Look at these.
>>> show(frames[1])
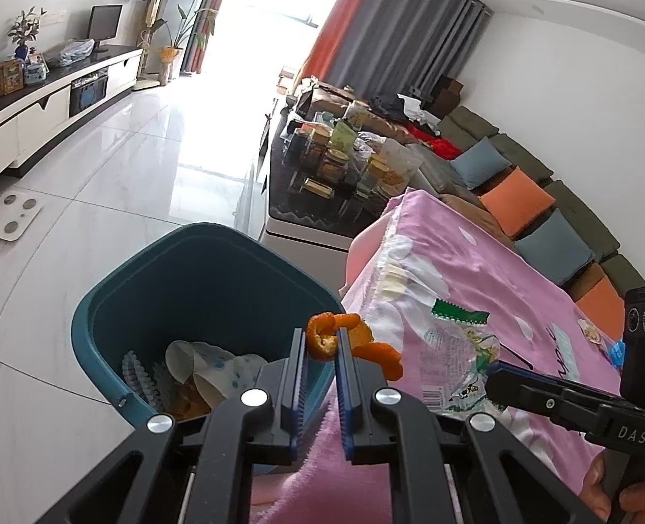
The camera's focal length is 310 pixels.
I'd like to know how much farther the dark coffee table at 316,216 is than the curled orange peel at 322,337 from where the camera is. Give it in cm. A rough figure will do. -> 79cm.
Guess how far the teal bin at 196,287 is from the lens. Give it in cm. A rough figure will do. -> 30cm.
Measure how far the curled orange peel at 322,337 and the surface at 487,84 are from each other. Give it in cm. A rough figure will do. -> 369cm.
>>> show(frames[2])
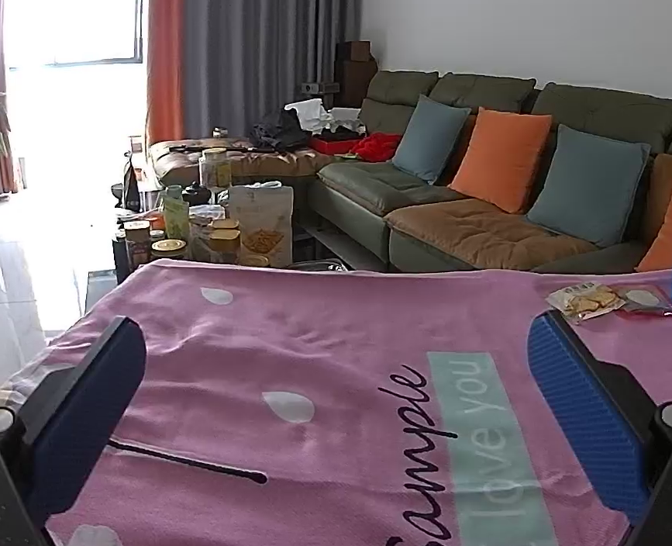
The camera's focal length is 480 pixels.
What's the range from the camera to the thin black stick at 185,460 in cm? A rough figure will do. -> 24cm.
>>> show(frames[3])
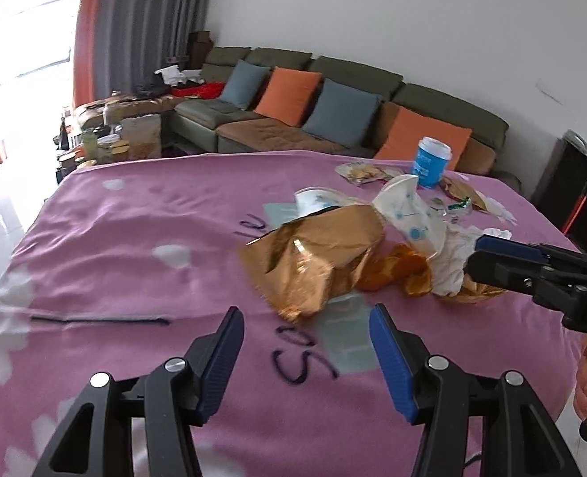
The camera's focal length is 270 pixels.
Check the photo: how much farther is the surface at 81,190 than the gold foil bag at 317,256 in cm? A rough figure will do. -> 8cm.
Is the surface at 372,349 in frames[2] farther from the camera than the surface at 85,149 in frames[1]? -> No.
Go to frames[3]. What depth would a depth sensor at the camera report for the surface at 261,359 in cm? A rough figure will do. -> 15cm.
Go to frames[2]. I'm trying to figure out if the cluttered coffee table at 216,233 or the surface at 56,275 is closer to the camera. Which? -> The cluttered coffee table at 216,233.
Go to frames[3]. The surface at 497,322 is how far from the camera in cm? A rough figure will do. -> 19cm.
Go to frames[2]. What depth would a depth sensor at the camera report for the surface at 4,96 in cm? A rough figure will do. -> 275cm.
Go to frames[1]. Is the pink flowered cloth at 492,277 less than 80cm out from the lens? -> Yes.
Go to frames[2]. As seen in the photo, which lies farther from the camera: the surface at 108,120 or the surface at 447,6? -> The surface at 108,120.
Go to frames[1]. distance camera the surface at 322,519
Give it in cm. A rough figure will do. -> 11cm.
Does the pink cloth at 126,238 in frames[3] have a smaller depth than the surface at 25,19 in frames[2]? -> Yes.
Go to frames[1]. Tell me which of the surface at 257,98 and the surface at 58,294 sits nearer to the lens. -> The surface at 58,294.
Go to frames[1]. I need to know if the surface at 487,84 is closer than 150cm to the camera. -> No.
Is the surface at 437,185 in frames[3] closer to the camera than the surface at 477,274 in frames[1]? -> No.
